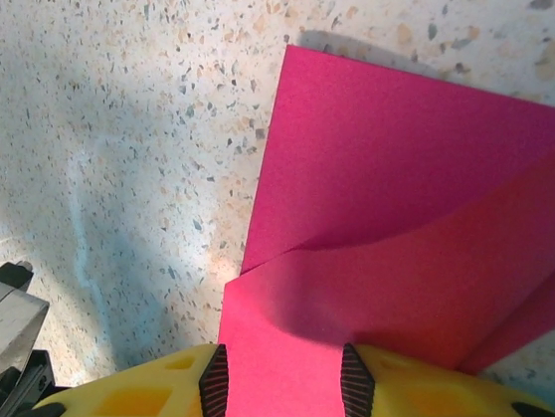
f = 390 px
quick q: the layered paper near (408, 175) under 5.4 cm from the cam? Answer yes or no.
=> No
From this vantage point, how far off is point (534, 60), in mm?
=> 60 mm
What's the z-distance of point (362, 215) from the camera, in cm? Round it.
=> 8 cm
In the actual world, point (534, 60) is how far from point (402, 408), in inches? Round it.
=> 2 in
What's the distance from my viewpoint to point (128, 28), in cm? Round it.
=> 13 cm
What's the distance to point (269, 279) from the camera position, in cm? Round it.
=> 10 cm
